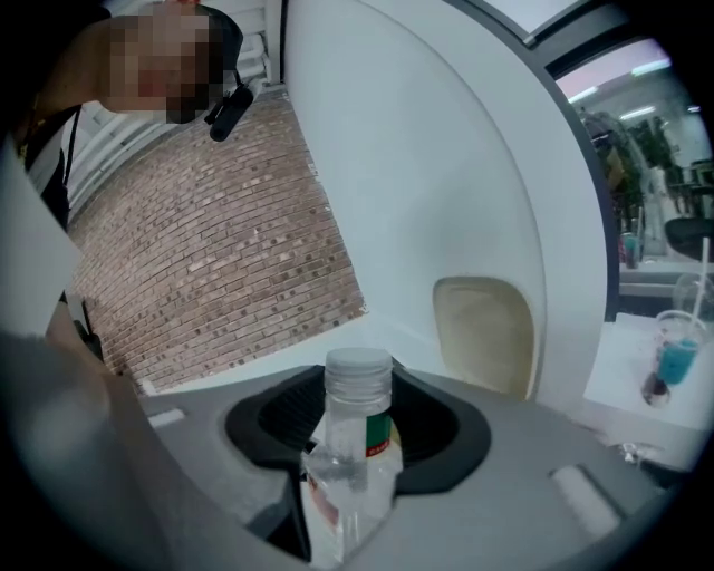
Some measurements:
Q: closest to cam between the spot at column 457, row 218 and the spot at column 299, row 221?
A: the spot at column 457, row 218
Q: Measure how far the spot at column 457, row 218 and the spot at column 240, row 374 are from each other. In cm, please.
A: approximately 142.8 centimeters
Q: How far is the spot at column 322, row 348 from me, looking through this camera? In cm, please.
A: approximately 110.3 centimeters
